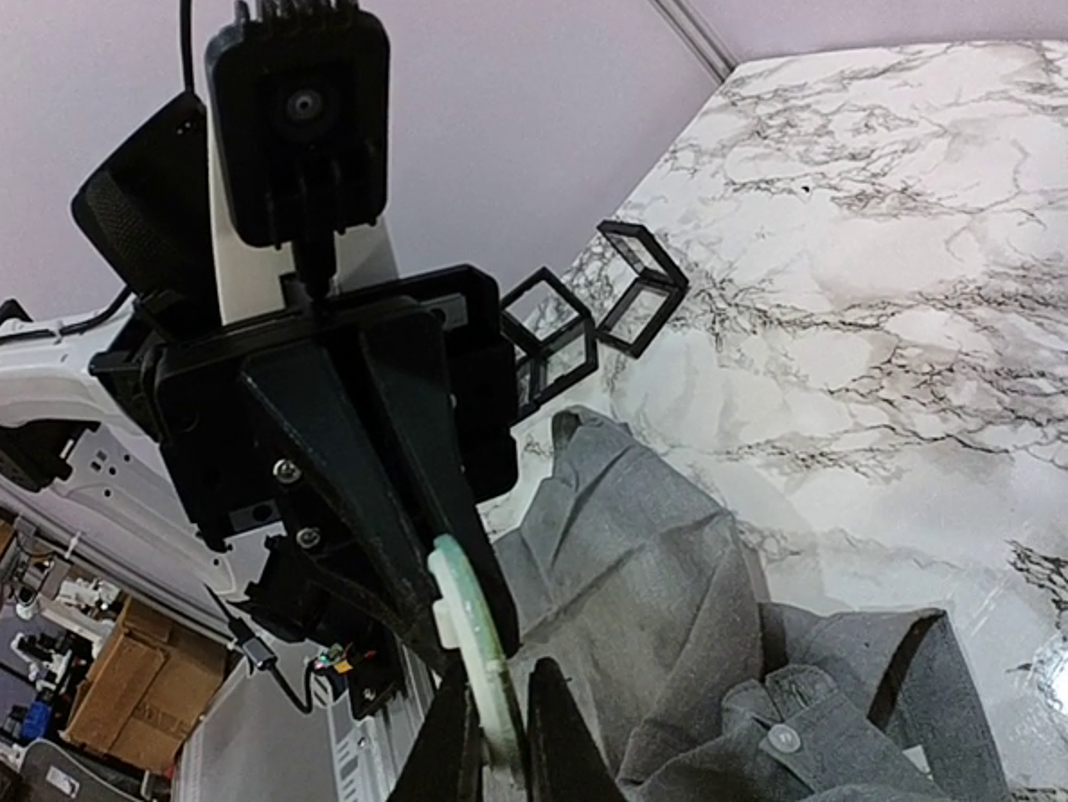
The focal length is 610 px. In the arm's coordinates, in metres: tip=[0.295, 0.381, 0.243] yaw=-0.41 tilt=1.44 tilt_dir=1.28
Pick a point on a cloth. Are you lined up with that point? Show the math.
Cloth: at (718, 695)
Where the gripper would land if it went straight down: (796, 773)
Gap right in the image ≈ -0.035 m
Gap up in the image ≈ 0.052 m
Image right, in the arm's axes = (cos(yaw), sin(yaw)) = (cos(-0.41), sin(-0.41)) = (0.917, -0.399)
Image up, in the arm's axes = (-sin(yaw), cos(yaw)) = (0.399, 0.917)
Move = gap right × image right + gap up × image up = -0.035 × (0.917, -0.399) + 0.052 × (0.399, 0.917) = (-0.011, 0.062) m
Target = tip + move = (0.295, 0.381) + (-0.011, 0.062) = (0.284, 0.443) m
Length of the move = √((-0.011)² + 0.062²) = 0.063 m
Lined up (within 0.02 m)? 0.063 ≥ 0.02, so no
